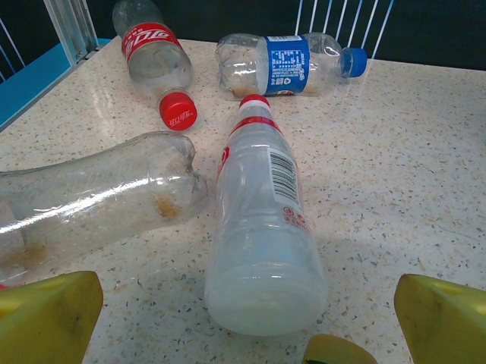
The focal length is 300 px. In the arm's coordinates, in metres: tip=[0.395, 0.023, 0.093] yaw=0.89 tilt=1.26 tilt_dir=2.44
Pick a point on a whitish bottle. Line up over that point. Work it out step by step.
Whitish bottle: at (262, 228)
Spot straight below the gripper: (238, 360)
Error right in the image ≈ 0.007 m
Error up in the image ≈ 0.037 m
Image right, in the arm's axes = (cos(yaw), sin(yaw)) = (cos(0.89), sin(0.89)) = (0.629, 0.777)
Image up, in the arm's axes = (-sin(yaw), cos(yaw)) = (-0.777, 0.629)
Move = error right · image right + error up · image up = 0.007 · (0.629, 0.777) + 0.037 · (-0.777, 0.629) = (-0.024, 0.029) m
Target = tip + move = (0.395, 0.023) + (-0.024, 0.029) = (0.371, 0.052) m
Length of the move = √((-0.024)² + 0.029²) = 0.038 m
Lined up already (within 0.02 m)? 0.038 ≥ 0.02, so no
